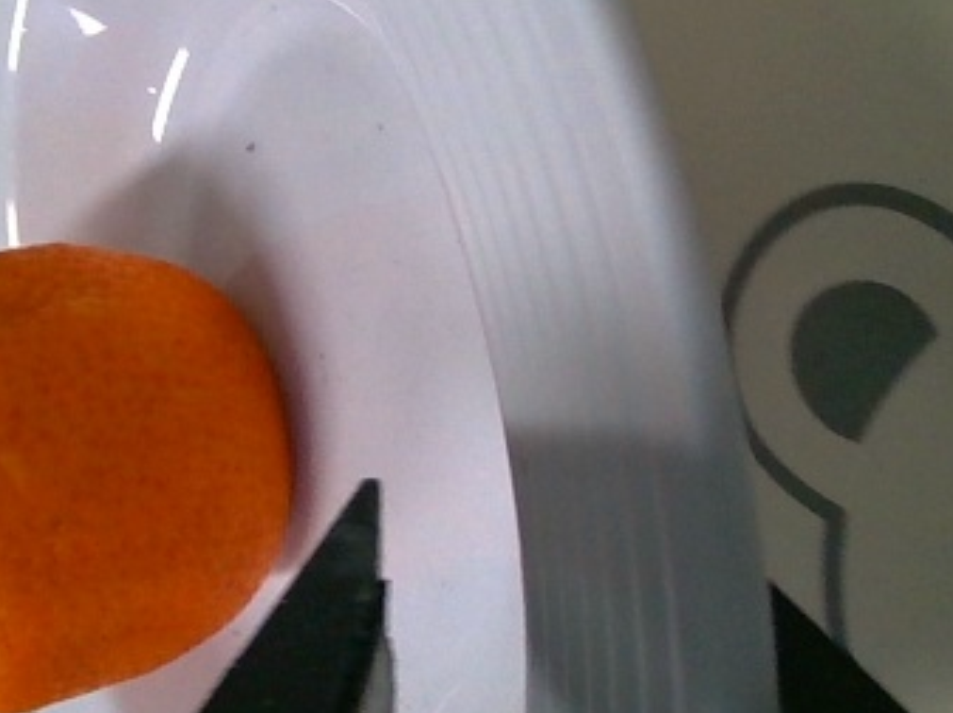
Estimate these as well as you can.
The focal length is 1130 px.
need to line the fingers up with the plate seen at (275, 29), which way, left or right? Left.
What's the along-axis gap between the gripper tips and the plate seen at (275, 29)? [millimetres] 87 millimetres.
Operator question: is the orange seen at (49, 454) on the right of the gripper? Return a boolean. False
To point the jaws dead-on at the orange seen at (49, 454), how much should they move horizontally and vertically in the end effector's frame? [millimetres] 53 millimetres to the left, 27 millimetres down.
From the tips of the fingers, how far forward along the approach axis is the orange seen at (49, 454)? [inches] 1.5 inches.
